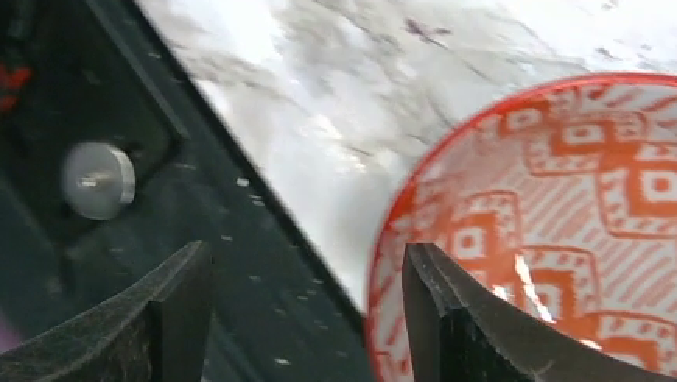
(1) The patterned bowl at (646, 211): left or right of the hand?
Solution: right
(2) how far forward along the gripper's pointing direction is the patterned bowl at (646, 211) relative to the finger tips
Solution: 0.8 inches
